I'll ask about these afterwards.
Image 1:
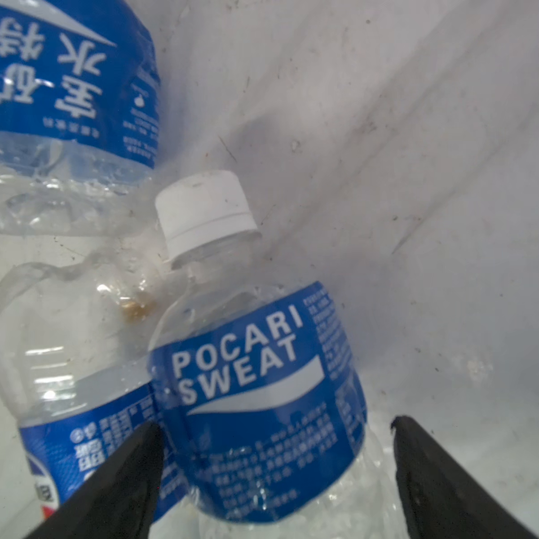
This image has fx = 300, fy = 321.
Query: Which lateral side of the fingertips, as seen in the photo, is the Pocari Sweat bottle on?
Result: left
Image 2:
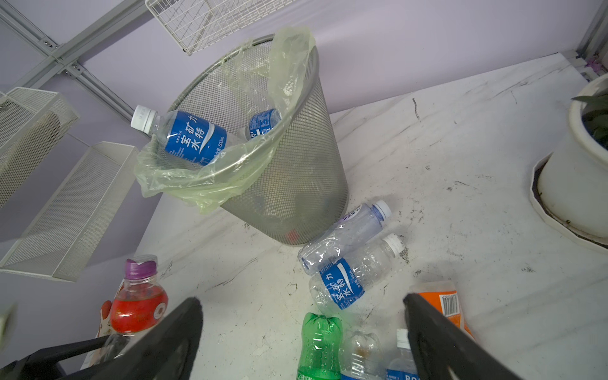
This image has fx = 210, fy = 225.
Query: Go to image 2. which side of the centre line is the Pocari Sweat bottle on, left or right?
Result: left
